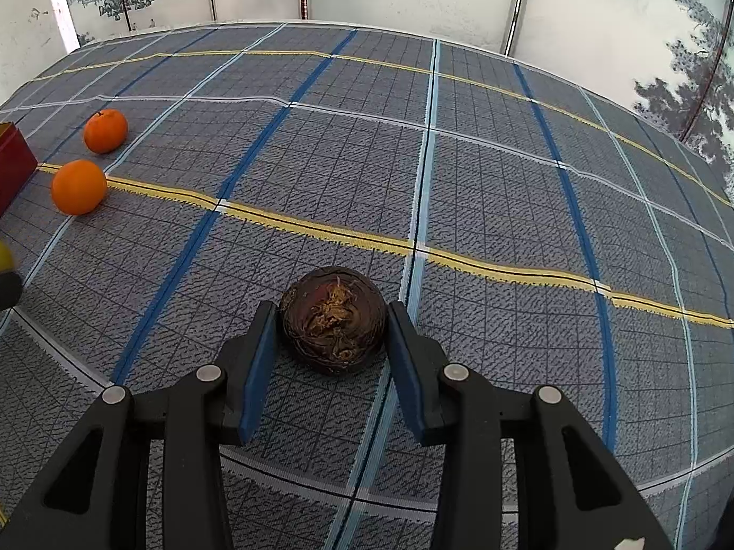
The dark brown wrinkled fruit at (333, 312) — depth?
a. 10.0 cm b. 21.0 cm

a. 10.0 cm

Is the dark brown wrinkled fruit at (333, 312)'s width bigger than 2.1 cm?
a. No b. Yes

b. Yes

